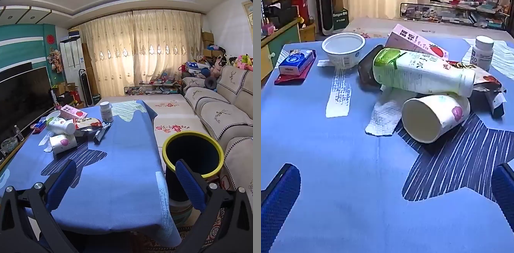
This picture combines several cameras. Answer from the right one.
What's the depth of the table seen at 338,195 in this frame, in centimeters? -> 26.5 centimeters
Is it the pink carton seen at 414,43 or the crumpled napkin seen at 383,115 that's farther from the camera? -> the pink carton
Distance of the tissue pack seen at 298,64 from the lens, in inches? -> 18.5 inches
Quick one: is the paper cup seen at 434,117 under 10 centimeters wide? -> yes
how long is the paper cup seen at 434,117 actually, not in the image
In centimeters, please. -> 10.3 centimeters
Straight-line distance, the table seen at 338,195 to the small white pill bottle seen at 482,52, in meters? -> 0.386 meters
